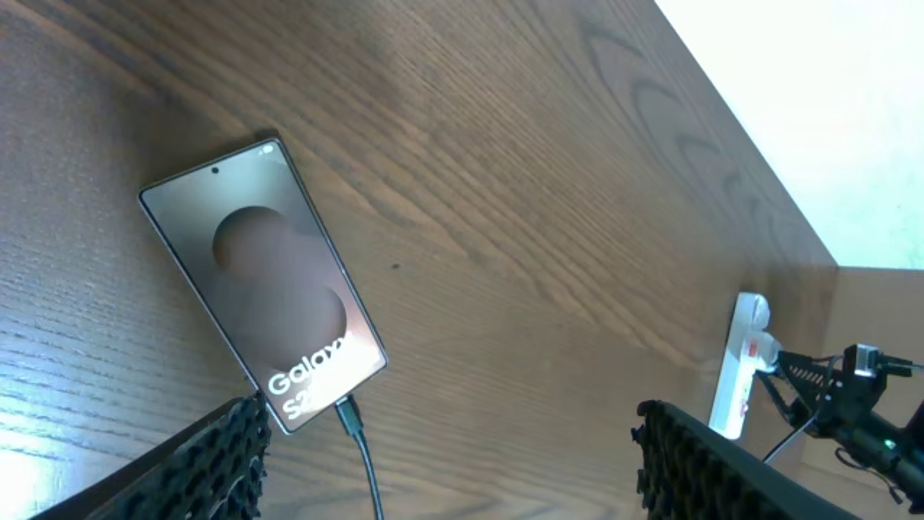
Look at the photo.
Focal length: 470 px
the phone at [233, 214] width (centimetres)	7.7
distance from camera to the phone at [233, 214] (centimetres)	25.5
